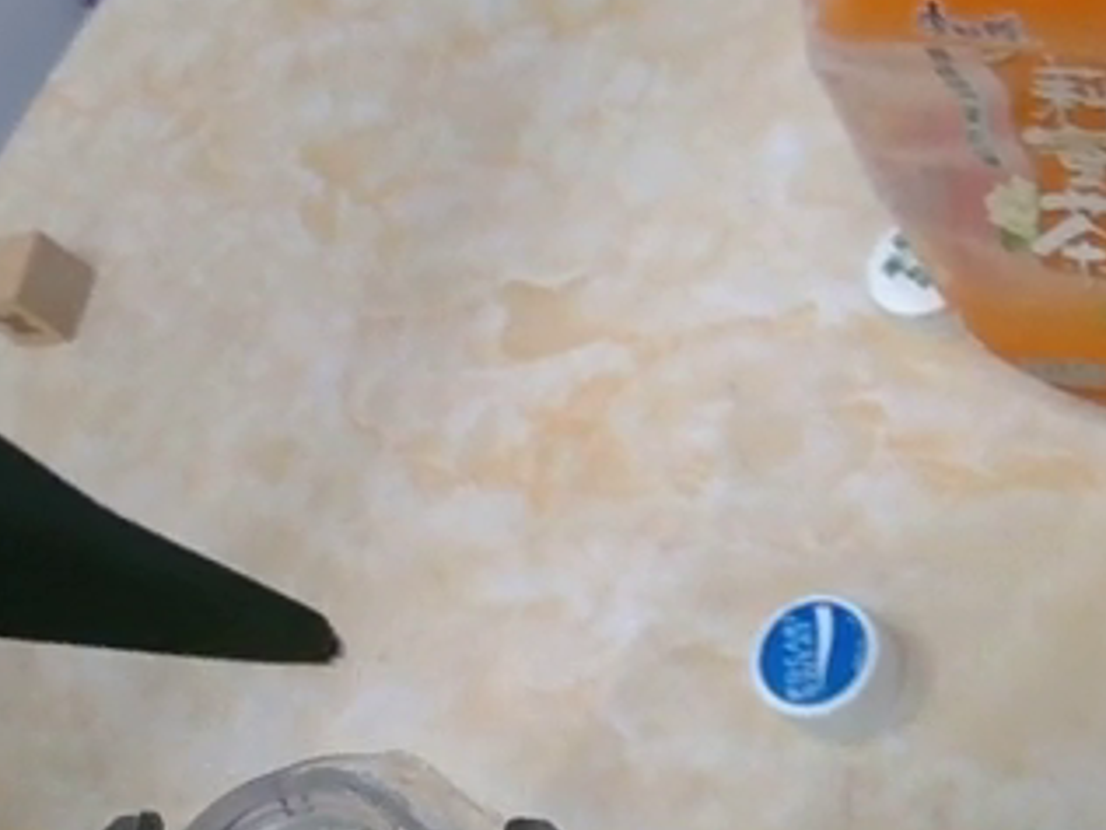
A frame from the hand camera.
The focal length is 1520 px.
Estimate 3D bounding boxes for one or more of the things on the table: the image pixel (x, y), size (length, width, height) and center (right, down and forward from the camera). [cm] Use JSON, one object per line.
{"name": "white round cap", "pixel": [824, 663], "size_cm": [3.0, 2.7, 1.6], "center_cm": [6.2, 5.8, 34.0]}

